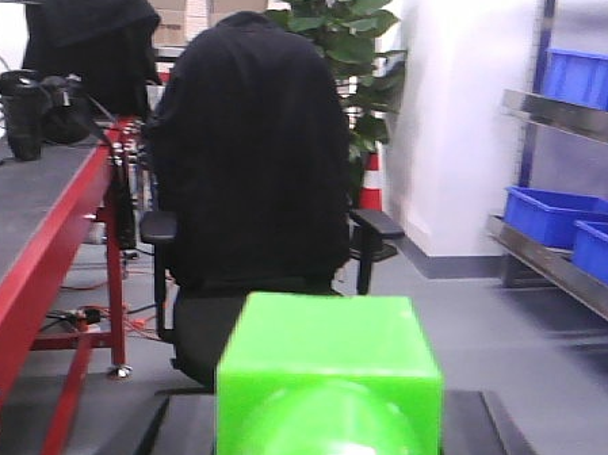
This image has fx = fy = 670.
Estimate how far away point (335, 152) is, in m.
1.93
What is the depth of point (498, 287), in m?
3.08
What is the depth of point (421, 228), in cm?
318.2
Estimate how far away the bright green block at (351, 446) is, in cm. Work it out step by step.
Physical span ≈ 3.0 cm
Edges: (217, 446), (438, 446)
Span in pixels = 438 - 217 = 221 px
Depth = focal length · physical span / span in pixels = 670 · 3.0 / 221 = 9.1 cm
